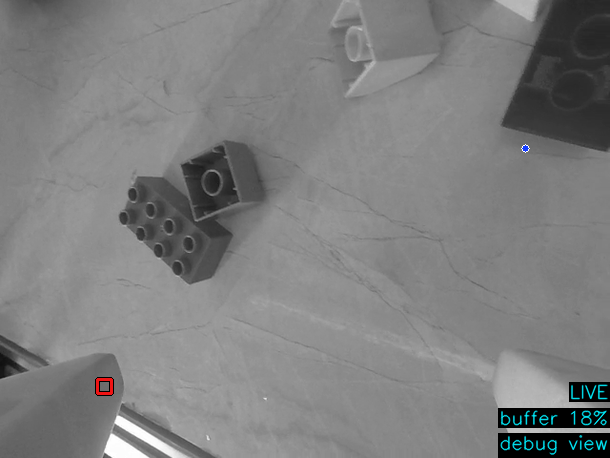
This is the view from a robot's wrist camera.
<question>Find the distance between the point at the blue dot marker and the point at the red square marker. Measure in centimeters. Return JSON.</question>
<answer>{"answer_cm": 15.8}</answer>
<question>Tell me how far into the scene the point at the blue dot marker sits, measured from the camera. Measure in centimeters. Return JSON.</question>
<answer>{"answer_cm": 14.2}</answer>
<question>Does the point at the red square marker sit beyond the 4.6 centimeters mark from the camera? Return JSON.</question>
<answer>{"answer": true}</answer>
